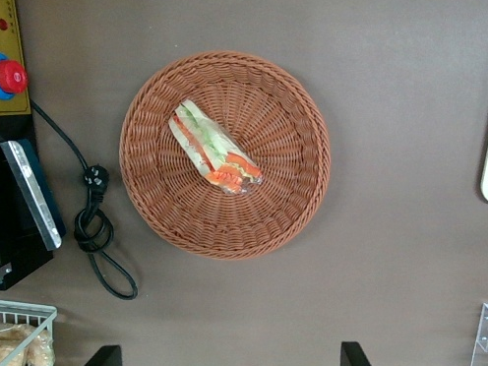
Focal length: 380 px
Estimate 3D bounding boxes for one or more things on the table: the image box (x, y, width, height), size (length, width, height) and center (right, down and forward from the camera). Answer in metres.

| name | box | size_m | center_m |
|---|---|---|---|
| black power cord | [30, 100, 108, 200] | [0.315, 0.082, 0.045] | [-0.227, 0.031, 0.604] |

